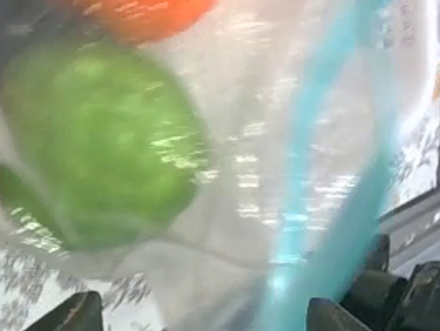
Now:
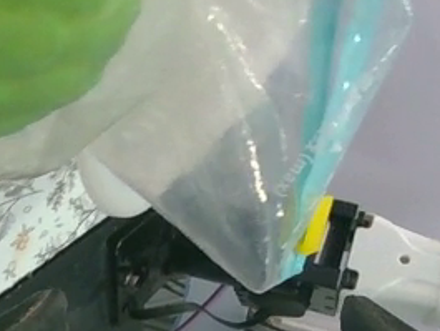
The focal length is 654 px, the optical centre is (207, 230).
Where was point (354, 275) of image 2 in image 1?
out of view
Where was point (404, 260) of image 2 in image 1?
out of view
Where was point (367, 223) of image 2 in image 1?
out of view
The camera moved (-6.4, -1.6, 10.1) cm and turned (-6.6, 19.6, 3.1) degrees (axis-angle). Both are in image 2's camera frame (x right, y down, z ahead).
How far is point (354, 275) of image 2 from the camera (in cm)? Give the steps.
Match in image 1: out of view, so can't triangulate
Depth ≈ 43.9 cm
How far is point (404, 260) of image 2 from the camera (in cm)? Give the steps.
Match in image 1: out of view, so can't triangulate
Depth ≈ 43.9 cm
